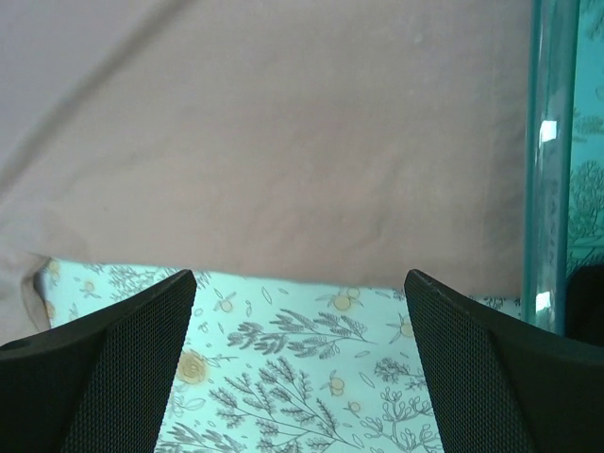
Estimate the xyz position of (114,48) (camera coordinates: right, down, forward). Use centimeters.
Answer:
(-14.6, -14.2, 28.5)

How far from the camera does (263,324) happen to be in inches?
10.79

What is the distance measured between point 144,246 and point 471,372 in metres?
0.267

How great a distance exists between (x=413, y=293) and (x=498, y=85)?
0.151 m

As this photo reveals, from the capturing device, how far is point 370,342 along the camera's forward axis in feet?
0.828

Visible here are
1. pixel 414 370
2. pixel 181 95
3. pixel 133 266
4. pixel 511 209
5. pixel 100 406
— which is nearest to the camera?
pixel 100 406

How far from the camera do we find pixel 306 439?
0.275 metres

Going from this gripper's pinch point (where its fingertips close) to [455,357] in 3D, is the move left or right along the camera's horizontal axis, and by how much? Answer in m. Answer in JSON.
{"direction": "right", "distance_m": 0.043}

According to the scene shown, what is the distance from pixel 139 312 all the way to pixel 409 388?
0.677ft

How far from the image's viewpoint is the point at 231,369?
0.286m

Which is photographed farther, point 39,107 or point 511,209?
point 39,107

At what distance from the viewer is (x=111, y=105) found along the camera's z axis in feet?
0.957

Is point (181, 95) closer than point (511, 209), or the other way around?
point (511, 209)

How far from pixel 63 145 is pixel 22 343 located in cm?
29.0

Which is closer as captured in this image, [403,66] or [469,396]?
[469,396]

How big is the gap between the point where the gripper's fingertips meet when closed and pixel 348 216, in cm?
10.7

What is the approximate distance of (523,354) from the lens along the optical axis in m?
0.070

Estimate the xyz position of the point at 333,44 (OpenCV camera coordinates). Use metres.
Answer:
(0.020, -0.120, 0.238)

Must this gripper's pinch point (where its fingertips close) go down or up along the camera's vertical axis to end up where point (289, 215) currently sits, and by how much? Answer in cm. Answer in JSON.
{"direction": "up", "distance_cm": 3.0}

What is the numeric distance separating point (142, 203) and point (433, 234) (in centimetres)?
22.0

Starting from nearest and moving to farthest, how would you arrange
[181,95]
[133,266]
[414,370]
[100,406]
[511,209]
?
[100,406] < [511,209] < [414,370] < [181,95] < [133,266]

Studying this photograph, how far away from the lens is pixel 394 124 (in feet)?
0.765

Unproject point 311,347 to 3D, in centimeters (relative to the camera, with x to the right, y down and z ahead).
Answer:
(0.7, 8.4, 26.5)

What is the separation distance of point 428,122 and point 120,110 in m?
0.232

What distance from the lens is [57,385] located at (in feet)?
0.220

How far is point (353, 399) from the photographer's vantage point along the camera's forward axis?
26.0 centimetres

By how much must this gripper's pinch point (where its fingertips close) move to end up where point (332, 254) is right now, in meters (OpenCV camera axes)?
(0.022, -0.003, 0.104)
